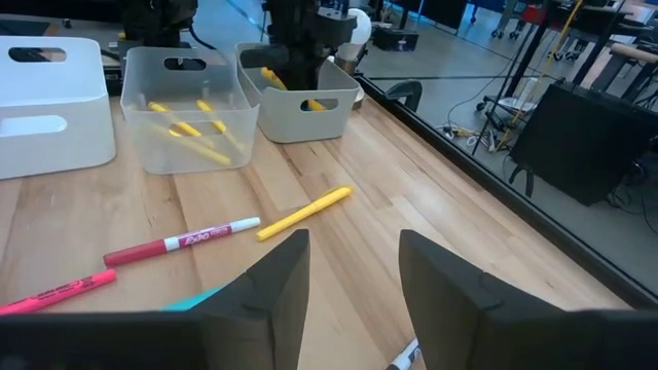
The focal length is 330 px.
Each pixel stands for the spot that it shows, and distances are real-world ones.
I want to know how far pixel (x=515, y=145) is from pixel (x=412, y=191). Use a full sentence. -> As the crow flies, pixel (x=515, y=145) to pixel (x=412, y=191) is 2.22 m.
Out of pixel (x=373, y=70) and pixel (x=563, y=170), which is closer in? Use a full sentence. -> From the camera's viewpoint, the closer of pixel (x=373, y=70) and pixel (x=563, y=170) is pixel (x=563, y=170).
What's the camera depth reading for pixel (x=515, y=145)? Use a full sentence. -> The depth of pixel (x=515, y=145) is 2.29 m.
